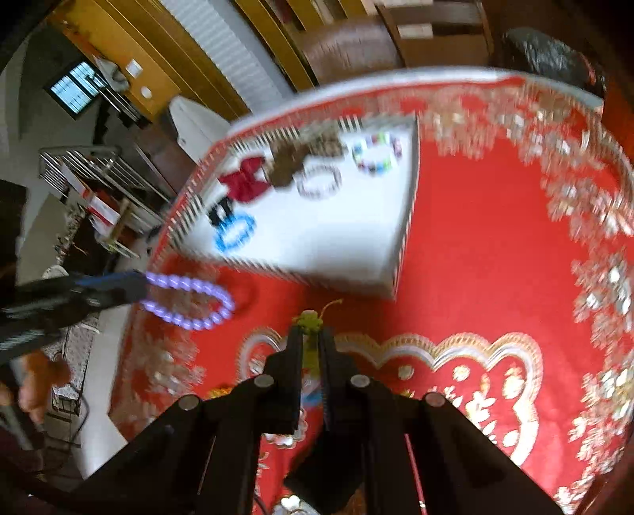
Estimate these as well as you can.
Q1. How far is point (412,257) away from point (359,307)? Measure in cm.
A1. 6.5 cm

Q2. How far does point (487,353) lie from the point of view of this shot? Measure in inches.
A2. 5.4 in

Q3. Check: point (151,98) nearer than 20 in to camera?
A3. no

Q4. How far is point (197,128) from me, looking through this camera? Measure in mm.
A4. 779 mm

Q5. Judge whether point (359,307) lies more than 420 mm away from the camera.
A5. no

